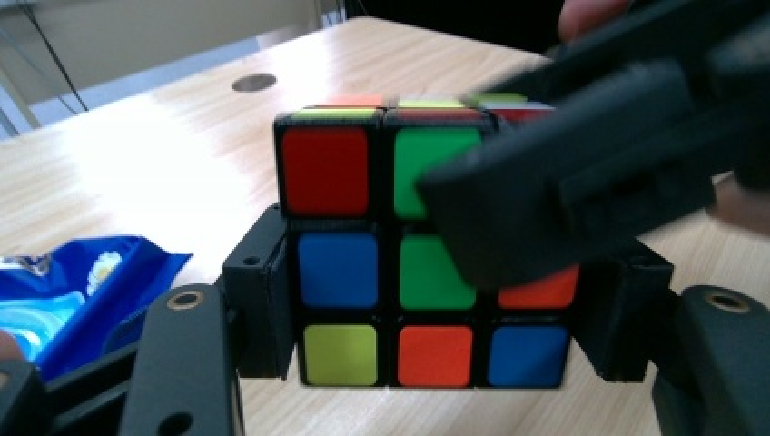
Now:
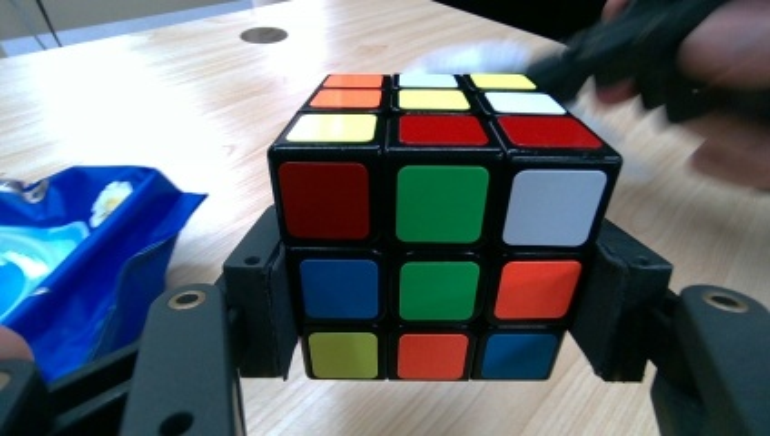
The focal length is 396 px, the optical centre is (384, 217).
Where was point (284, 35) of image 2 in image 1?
[273, 80]
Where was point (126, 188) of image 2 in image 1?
[115, 257]
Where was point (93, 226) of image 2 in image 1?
[88, 294]
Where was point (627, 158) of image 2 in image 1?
hidden
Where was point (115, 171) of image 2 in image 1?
[106, 242]
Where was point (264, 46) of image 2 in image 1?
[254, 94]
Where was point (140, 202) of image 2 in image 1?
[130, 268]
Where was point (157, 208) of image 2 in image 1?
[145, 271]
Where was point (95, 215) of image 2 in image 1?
[90, 284]
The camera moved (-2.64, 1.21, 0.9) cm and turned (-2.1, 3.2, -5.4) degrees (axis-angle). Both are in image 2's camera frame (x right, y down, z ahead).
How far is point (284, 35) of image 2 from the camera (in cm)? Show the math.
In image 1: (273, 80)
Lens distortion: small
Without the rotation = (273, 80) rotated by (2.1, -3.2, 5.4) degrees = (262, 50)
Parallax in x = 262 − 284 = -22 px
Pixels from centre = 262 − 384 = -122 px
Depth = (focal length × move right − pixels from centre × move ahead) / parallax = (396 × (-2.64) − (-122) × 0.9) / (-22) = (-1045.44 − (-109.8)) / (-22) = -935.64 / (-22) = 42.5 cm
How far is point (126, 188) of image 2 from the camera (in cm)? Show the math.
In image 1: (115, 257)
Lens distortion: small
Without the rotation = (115, 257) rotated by (2.1, -3.2, 5.4) degrees = (80, 216)
Parallax in x = 80 − 126 = -46 px
Pixels from centre = 80 − 384 = -304 px
Depth = (focal length × move right − pixels from centre × move ahead) / parallax = (396 × (-2.64) − (-304) × 0.9) / (-46) = (-1045.44 − (-273.6)) / (-46) = -771.84 / (-46) = 16.8 cm
